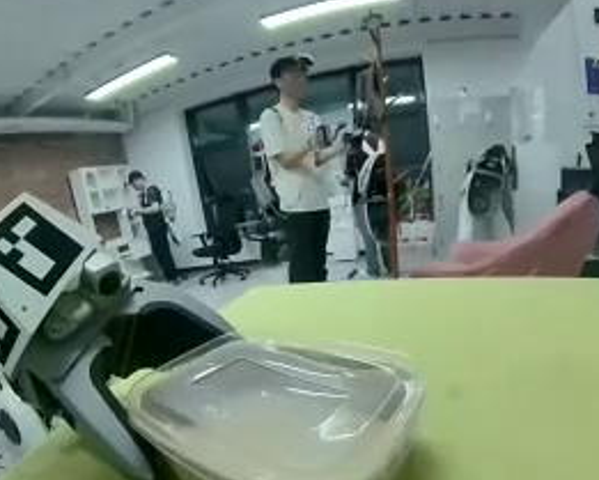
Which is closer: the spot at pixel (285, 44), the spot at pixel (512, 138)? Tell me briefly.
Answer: The spot at pixel (512, 138), it seems.
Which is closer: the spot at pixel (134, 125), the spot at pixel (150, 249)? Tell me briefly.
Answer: The spot at pixel (150, 249), it seems.
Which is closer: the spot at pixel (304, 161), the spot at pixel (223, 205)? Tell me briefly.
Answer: The spot at pixel (304, 161), it seems.
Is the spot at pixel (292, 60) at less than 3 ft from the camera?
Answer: No
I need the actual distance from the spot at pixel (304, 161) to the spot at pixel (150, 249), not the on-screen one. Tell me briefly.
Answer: ~11.6 ft
